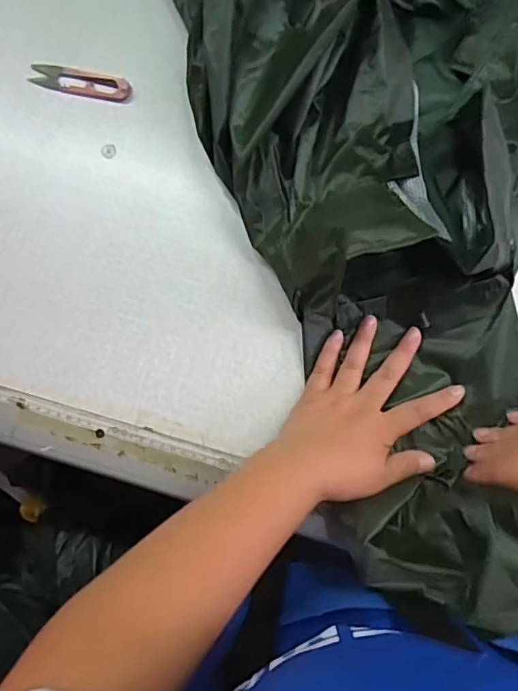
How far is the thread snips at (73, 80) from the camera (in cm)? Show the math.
Edge pixels: (30, 68), (132, 88)
True size ≈ 9.9 cm
Size in pixels = √((132 − 30)² + (88 − 68)²) = 104 px
Focal length ≈ 540 px
Distance from the camera = focal length × true size ÷ size in pixels = 540 × 9.9 ÷ 104 = 51.4 cm
